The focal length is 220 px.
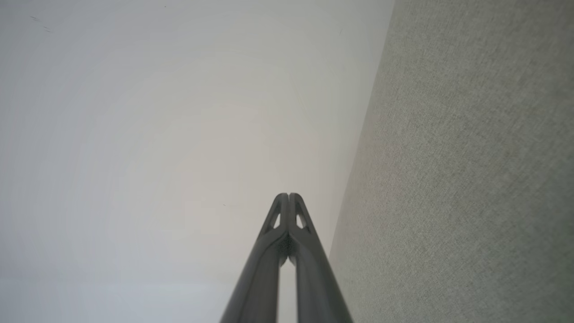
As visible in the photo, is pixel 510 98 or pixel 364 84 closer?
pixel 510 98

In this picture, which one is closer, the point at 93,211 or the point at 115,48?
the point at 115,48

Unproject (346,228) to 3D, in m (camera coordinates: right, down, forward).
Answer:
(0.109, 0.122, 0.399)

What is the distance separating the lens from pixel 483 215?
12.7 cm

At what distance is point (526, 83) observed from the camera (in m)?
0.103

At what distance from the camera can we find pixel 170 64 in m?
0.466

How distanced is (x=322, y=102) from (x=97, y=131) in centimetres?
54.0

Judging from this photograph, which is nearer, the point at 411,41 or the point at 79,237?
the point at 411,41

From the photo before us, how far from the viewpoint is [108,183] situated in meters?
0.578

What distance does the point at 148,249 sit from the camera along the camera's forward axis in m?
0.705

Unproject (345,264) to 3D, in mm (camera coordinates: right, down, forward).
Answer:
(109, 192, 404)

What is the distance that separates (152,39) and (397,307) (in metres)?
0.597

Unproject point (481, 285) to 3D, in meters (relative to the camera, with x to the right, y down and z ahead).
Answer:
(0.117, 0.075, 0.127)

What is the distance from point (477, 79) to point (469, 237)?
99 mm

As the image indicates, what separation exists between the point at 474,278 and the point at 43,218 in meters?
0.940

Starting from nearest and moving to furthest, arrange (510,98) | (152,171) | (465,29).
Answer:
(510,98), (465,29), (152,171)

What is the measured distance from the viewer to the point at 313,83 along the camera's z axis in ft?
1.680

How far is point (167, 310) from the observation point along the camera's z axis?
0.832m

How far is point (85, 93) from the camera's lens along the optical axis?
46.8 cm

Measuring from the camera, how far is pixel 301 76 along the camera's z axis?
0.503 metres

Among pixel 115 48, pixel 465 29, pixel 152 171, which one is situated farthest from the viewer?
pixel 152 171

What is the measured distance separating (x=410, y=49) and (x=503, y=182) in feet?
0.507

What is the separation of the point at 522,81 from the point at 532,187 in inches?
2.09
